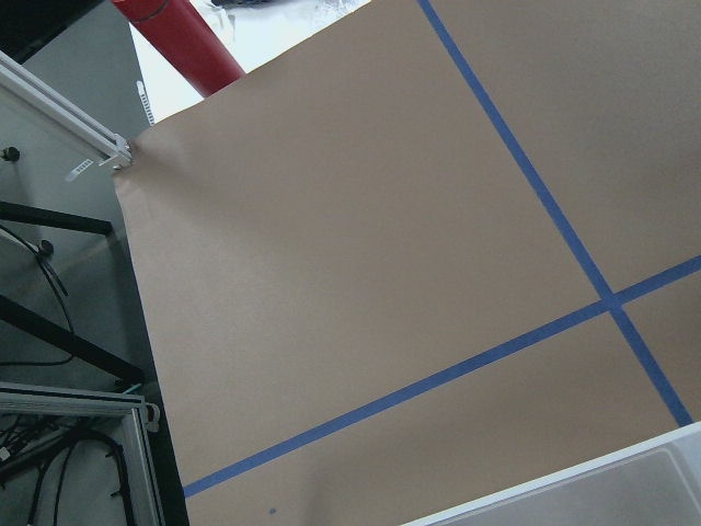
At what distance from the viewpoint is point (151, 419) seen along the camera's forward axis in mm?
1425

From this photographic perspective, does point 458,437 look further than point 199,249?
No

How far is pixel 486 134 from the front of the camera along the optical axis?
0.468 m

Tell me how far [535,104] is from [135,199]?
437mm

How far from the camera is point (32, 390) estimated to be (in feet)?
3.523

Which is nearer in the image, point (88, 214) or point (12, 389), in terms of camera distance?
point (12, 389)

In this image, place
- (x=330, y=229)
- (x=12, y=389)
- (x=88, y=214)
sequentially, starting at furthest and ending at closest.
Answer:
(x=88, y=214) → (x=12, y=389) → (x=330, y=229)

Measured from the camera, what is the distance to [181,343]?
1.663ft

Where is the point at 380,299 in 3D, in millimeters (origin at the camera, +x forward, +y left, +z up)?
(454, -26, -30)

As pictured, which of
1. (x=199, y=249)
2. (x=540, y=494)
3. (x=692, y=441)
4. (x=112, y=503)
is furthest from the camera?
(x=112, y=503)

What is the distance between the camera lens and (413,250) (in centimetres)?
45.8

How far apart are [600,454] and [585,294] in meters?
0.118

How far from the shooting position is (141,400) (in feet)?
4.600

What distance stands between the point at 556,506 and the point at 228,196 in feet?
1.352

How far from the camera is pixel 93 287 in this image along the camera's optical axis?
1671 millimetres

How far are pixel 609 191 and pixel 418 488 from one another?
0.933 feet

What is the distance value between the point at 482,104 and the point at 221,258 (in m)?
0.296

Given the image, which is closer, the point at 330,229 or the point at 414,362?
the point at 414,362

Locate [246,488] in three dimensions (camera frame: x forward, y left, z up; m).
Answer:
(0.441, 0.090, -0.192)

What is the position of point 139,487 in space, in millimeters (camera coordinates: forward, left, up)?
(1273, 529, -553)

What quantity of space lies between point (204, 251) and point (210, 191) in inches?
2.73

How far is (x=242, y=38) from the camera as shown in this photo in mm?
703

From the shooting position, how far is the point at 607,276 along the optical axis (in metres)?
0.399
